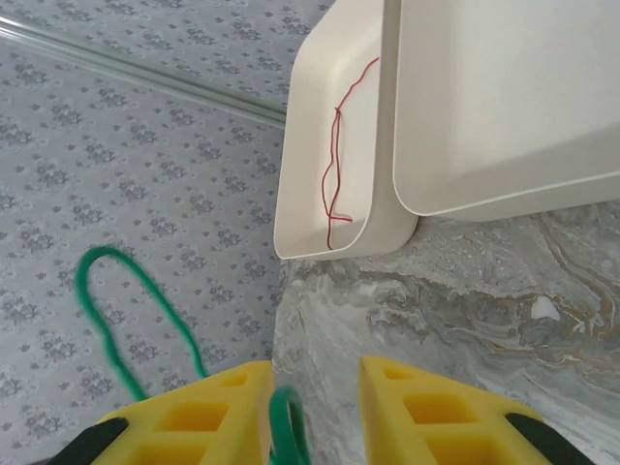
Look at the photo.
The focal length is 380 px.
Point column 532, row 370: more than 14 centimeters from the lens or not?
Yes

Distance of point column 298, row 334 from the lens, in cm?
Around 63.6 centimeters

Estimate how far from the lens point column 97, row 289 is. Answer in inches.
Around 25.9 inches

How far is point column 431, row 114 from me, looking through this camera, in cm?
Around 37.4 centimeters

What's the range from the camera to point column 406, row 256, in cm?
Around 43.1 centimeters

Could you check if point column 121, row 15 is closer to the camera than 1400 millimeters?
Yes

